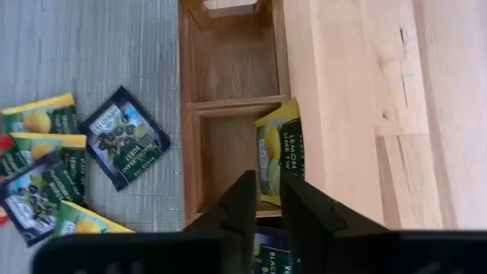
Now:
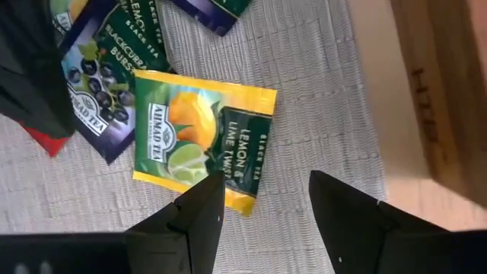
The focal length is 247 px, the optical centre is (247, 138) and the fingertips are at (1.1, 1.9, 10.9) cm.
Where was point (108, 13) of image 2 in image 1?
[54, 163]
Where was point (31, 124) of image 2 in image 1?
out of view
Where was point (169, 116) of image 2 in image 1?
[75, 230]
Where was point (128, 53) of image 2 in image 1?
[60, 188]
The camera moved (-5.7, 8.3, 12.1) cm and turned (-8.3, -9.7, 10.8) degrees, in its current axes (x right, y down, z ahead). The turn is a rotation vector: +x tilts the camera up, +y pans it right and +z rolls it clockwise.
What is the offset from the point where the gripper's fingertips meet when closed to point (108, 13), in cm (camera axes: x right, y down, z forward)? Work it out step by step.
In image 1: (54, 163)
Lens distortion: small
Corrected for the turn = (54, 163) rotated by (8.3, 9.7, -10.8) degrees = (119, 154)
Parallax in y = 154 - 13 = 141 px
Pixels from centre = 154 - 138 = 16 px
Depth = (focal length * move down - pixels from centre * move ahead) / parallax = (247 * 8.3 - 16 * 12.1) / 141 = (2050.1 - 193.6) / 141 = 1856.5 / 141 = 13.2 cm
Right of the camera = (x - centre x) * depth / focal length = (108 - 247) * 13.2 / 247 = -7.4 cm
Down from the camera = (y - centre y) * depth / focal length = (13 - 138) * 13.2 / 247 = -6.7 cm
Offset = (right, down, depth) - fingertips = (-7.4, -6.7, 13.2) - (1.1, 1.9, 10.9) = (-8.5, -8.6, 2.3) cm
Between the fingers? no
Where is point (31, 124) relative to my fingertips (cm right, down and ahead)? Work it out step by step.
In image 1: out of view, so can't triangulate
Estimated depth ≈ 11.0 cm
Right of the camera ≈ -9.8 cm
Down from the camera ≈ -0.6 cm
Offset = (right, down, depth) - fingertips = (-9.8, -0.6, 11.0) - (1.1, 1.9, 10.9) = (-10.9, -2.5, 0.1) cm
Between the fingers? no
